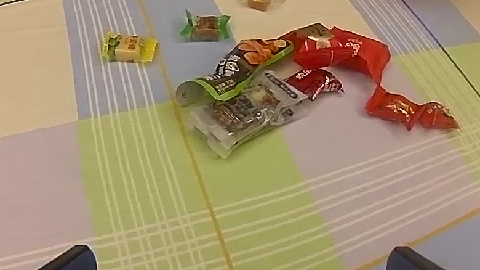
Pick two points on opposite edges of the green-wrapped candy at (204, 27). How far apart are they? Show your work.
True size ≈ 4.3 cm
Edge pixels: (183, 25), (230, 31)
Size in pixels = √((230 − 183)² + (31 − 25)²) = 47 px
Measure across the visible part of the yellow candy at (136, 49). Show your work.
True size ≈ 4.9 cm
Edge pixels: (100, 44), (156, 53)
Size in pixels = √((156 − 100)² + (53 − 44)²) = 57 px
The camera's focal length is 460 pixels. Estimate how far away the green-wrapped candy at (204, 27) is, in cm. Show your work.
Distance = focal length × true size ÷ size in pixels = 460 × 4.3 ÷ 47 = 42.1 cm
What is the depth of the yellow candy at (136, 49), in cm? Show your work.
Distance = focal length × true size ÷ size in pixels = 460 × 4.9 ÷ 57 = 39.5 cm
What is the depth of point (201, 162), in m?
0.331
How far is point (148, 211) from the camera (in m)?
0.301
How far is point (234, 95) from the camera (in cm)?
33.4
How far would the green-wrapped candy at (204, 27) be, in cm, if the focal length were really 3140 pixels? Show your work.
Distance = focal length × true size ÷ size in pixels = 3140 × 4.3 ÷ 47 = 287.3 cm
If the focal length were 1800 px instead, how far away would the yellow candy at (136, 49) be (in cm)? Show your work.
Distance = focal length × true size ÷ size in pixels = 1800 × 4.9 ÷ 57 = 154.7 cm
